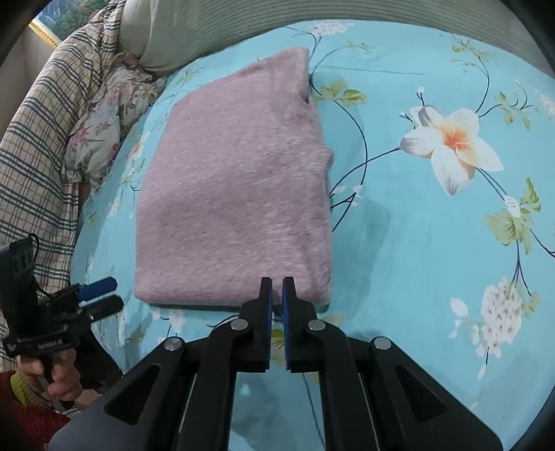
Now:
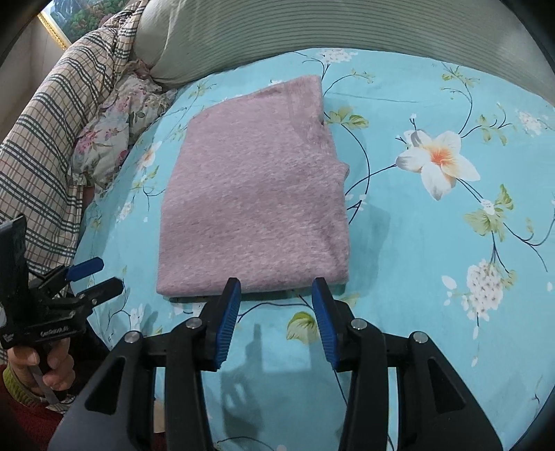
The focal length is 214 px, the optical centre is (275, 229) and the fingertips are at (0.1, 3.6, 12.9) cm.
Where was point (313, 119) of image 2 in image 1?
[293, 95]
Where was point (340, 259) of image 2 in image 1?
[316, 277]
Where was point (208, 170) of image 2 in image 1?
[179, 163]
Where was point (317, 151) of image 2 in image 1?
[295, 134]
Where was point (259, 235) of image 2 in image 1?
[227, 239]
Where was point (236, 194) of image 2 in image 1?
[203, 190]
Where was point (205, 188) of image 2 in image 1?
[173, 185]
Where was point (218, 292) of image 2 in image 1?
[187, 302]
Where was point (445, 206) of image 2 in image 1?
[460, 203]
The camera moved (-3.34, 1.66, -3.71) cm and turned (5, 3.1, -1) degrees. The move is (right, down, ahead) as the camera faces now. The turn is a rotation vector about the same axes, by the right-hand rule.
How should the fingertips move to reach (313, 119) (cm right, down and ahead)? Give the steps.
In image 1: (293, 95)
Lens distortion: significant, but it mostly cancels in the depth
Corrected for the turn = (293, 95) rotated by (-5, -3.1, 1) degrees = (283, 120)
Disparity in x = 283 − 313 = -30 px
Pixels from centre = 283 − 275 = 8 px
Depth = (focal length × move right − pixels from centre × move ahead) ÷ disparity = (214 × (-3.34) − 8 × (-3.71)) ÷ (-30) = (-714.76 − (-29.68)) ÷ (-30) = -685.08 ÷ (-30) = 22.8 cm
Right of the camera ≈ 4.6 cm
Down from the camera ≈ -13.2 cm
From the fingertips = (right, down, depth) − fingertips = (4.6, -13.2, 22.8) − (0.1, 3.6, 12.9) = (4.5, -16.8, 9.9) cm
Between the fingers? no
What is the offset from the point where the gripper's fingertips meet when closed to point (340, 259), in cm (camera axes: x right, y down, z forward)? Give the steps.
In image 1: (316, 277)
Lens distortion: small
Corrected for the turn = (316, 277) rotated by (-5, -3.1, 1) degrees = (304, 297)
Disparity in y = 297 − 259 = 38 px
Pixels from centre = 297 − 229 = 68 px
Depth = (focal length × move down − pixels from centre × move ahead) ÷ disparity = (214 × 1.66 − 68 × (-3.71)) ÷ 38 = (355.24 − (-252.28)) ÷ 38 = 607.52 ÷ 38 = 16.0 cm
Right of the camera ≈ 5.1 cm
Down from the camera ≈ 2.3 cm
From the fingertips = (right, down, depth) − fingertips = (5.1, 2.3, 16.0) − (0.1, 3.6, 12.9) = (5.0, -1.3, 3.1) cm
Between the fingers? no
